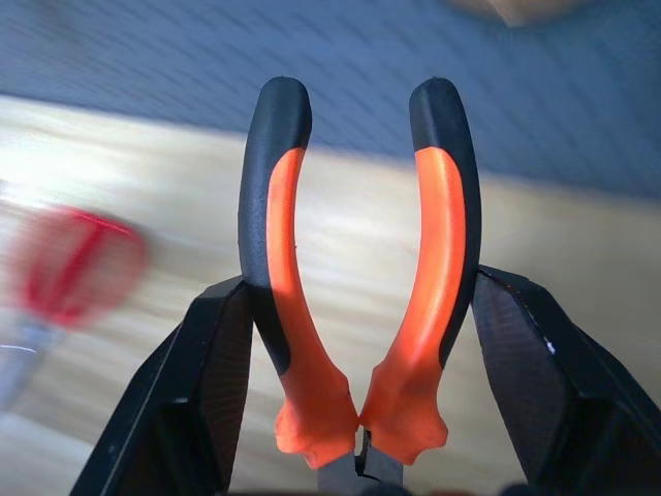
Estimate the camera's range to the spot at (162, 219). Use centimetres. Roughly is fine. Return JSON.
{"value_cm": 29}
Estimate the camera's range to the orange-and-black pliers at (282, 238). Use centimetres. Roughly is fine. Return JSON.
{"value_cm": 9}
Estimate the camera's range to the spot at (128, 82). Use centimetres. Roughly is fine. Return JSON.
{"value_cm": 30}
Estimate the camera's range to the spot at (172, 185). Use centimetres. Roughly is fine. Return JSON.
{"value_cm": 30}
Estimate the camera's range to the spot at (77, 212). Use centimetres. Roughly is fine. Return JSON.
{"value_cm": 30}
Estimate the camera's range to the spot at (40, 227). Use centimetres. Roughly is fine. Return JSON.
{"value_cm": 30}
